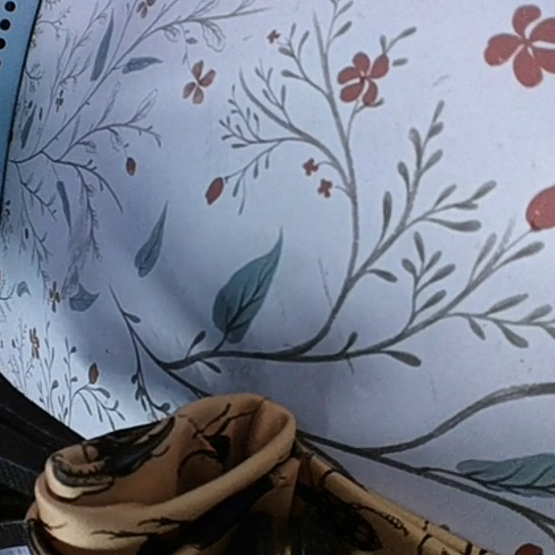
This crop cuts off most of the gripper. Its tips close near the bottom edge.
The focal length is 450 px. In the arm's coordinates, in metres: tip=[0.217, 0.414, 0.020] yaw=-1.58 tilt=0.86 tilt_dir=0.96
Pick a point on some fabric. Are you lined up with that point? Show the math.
Fabric: pixel (120, 550)
Where the gripper would land, going straight down: (283, 530)
Gap right in the image ≈ -0.002 m
Gap up in the image ≈ 0.009 m (measured in the arm's xy plane; from this camera angle, the point appears below the landing spot)
Image right, in the arm's axes = (cos(yaw), sin(yaw)) = (cos(-1.58), sin(-1.58)) = (-0.009, -1.000)
Image up, in the arm's axes = (-sin(yaw), cos(yaw)) = (1.000, -0.009)
Move = gap right * image right + gap up * image up = -0.002 * (-0.009, -1.000) + 0.009 * (1.000, -0.009) = (0.009, 0.002) m
Target = tip + move = (0.217, 0.414) + (0.009, 0.002) = (0.226, 0.416) m
Distance to move = sqrt(0.009^2 + 0.002^2) = 0.009 m
Lined up (within 0.02 m)? 0.009 < 0.02, so yes
